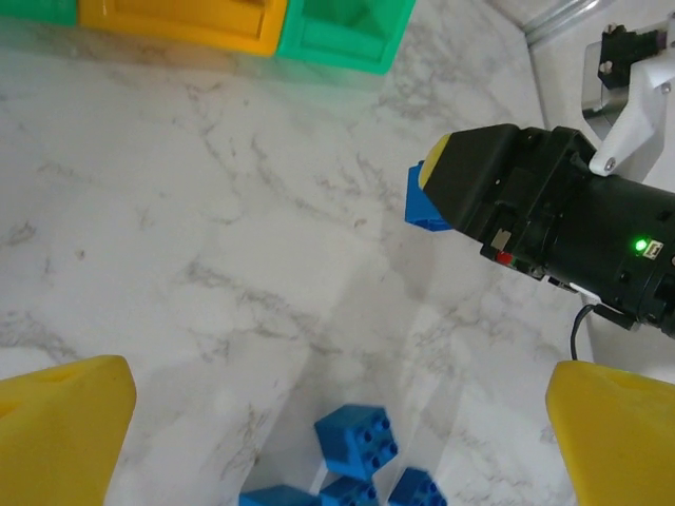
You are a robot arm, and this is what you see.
The blue lego at (x=354, y=434) is approximately two inches in width.
